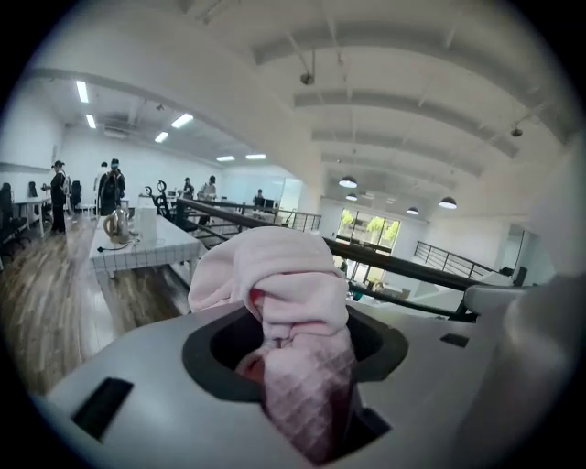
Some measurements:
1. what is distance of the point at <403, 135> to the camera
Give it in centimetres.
271.5 cm.
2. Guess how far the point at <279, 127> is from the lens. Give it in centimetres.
275.8 cm.
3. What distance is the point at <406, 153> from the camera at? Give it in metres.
3.248 m.
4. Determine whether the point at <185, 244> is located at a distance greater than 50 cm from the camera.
Yes.
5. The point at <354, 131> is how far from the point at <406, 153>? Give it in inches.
71.4 in.
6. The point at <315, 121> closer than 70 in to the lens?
No.
